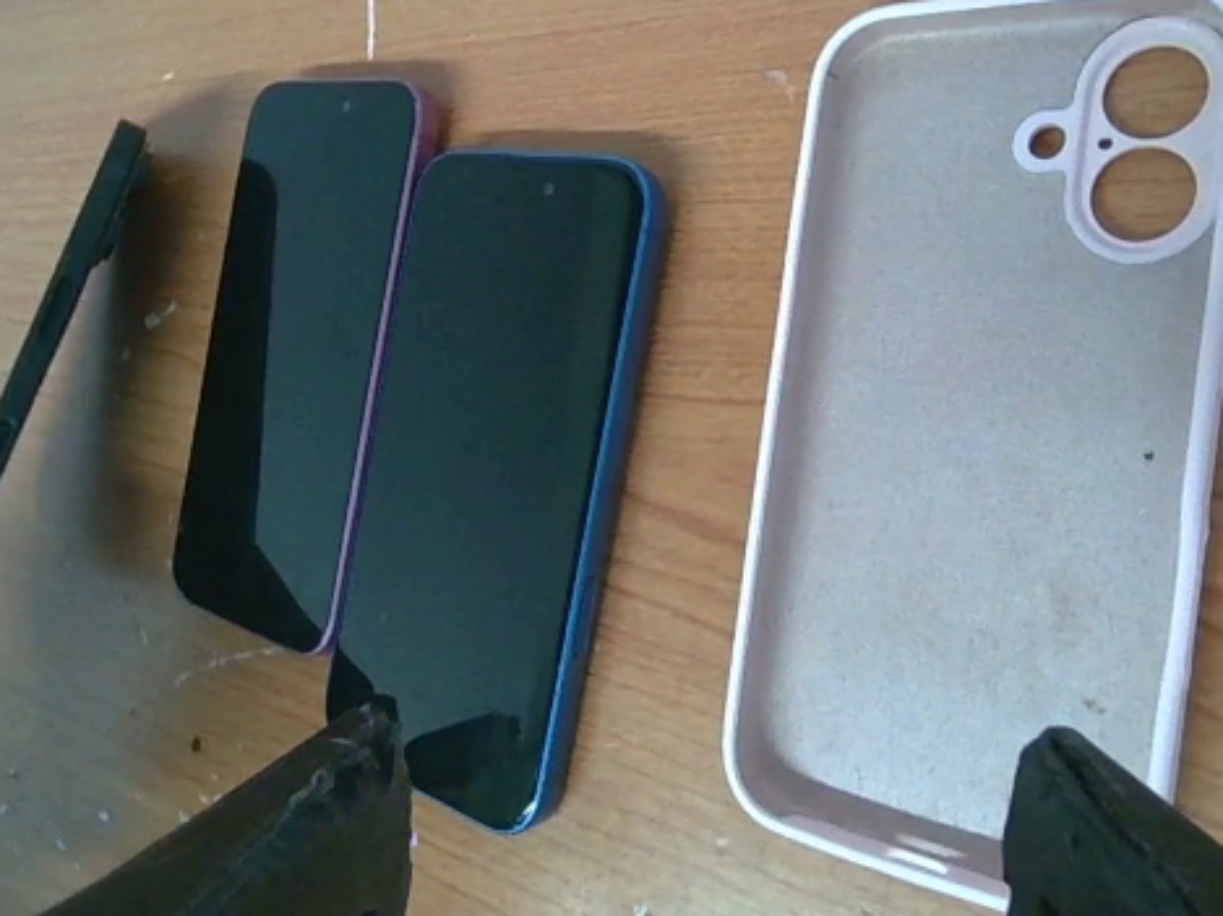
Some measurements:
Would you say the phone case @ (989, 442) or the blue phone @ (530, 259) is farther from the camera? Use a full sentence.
Comparing how far the phone case @ (989, 442) and the blue phone @ (530, 259) are from the camera, the farther is the blue phone.

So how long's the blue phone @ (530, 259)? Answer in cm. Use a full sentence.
The longest measurement of the blue phone @ (530, 259) is around 14.5 centimetres.

